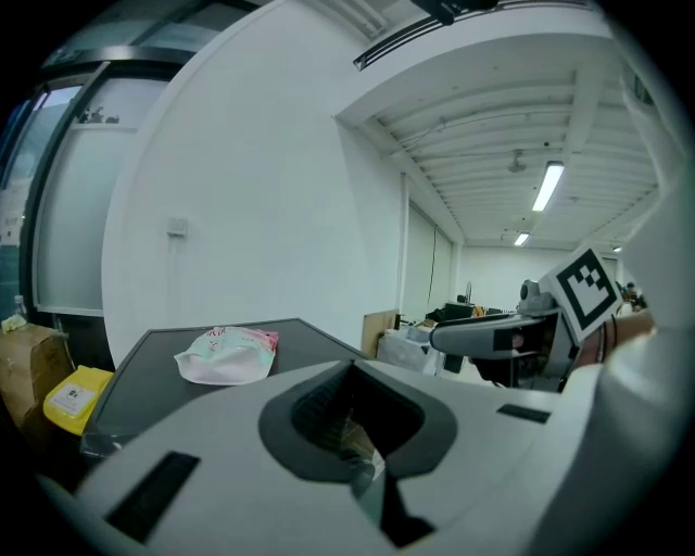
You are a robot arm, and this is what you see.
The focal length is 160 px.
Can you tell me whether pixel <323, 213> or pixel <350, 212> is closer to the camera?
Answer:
Pixel <323, 213>
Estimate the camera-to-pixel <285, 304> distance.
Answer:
94.2 cm
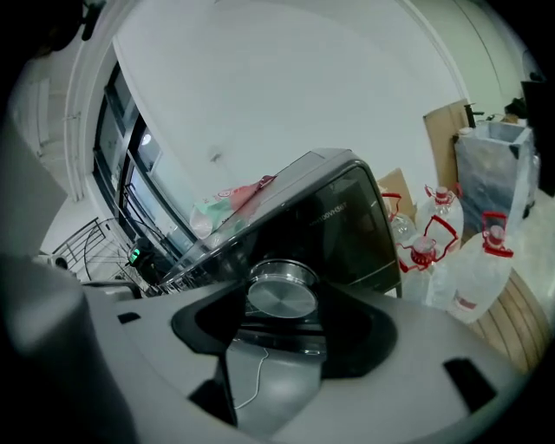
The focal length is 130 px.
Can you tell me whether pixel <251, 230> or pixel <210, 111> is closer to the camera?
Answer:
Pixel <251, 230>
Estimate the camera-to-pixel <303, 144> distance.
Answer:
69.6 cm
